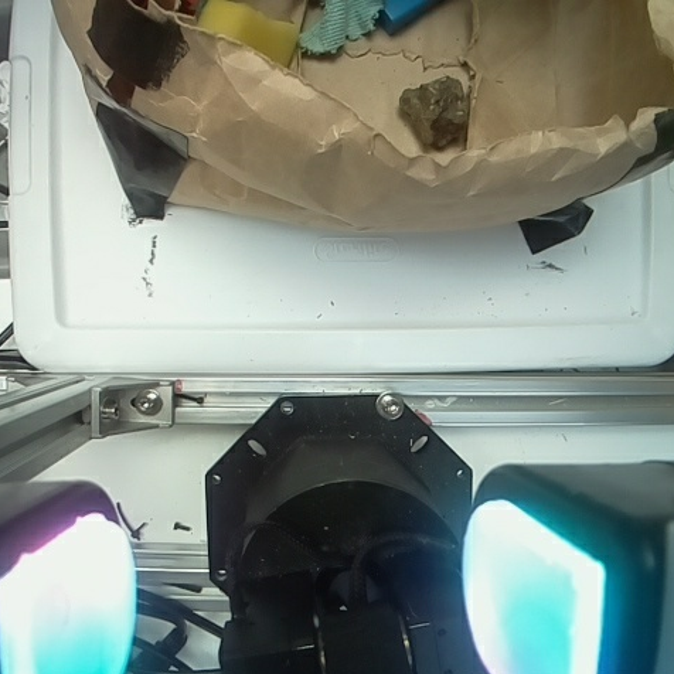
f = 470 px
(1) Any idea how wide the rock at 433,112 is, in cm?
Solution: approx. 3.5 centimeters
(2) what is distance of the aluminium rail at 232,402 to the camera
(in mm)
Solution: approx. 280 millimeters
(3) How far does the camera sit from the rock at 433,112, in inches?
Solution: approx. 10.1 inches
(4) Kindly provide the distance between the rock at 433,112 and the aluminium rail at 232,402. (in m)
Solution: approx. 0.203 meters
